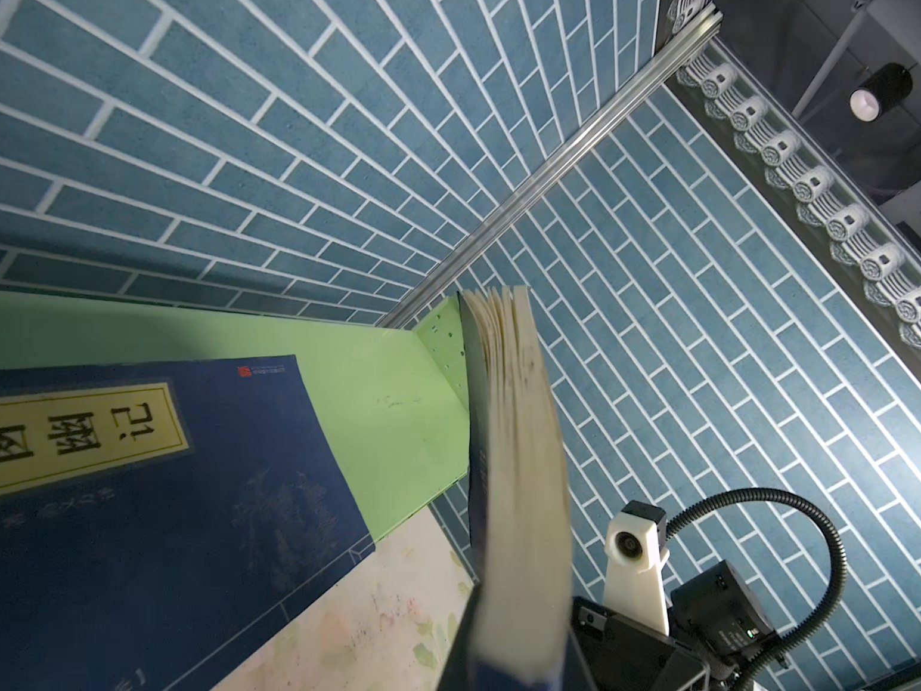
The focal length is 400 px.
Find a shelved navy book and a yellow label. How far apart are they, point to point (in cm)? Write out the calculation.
Shelved navy book: at (157, 520), depth ≈ 16.2 cm
Yellow label: at (46, 450), depth ≈ 14.1 cm
Gap across the image ≈ 3.7 cm
Depth gap = 16.2 − 14.1 = 2.1 cm
Distance = √(gap across the image² + depth gap²) = √(3.7² + 2.1²) = 4.3 cm
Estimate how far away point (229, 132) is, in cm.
38.0
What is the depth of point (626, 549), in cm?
28.1
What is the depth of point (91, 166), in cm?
33.6
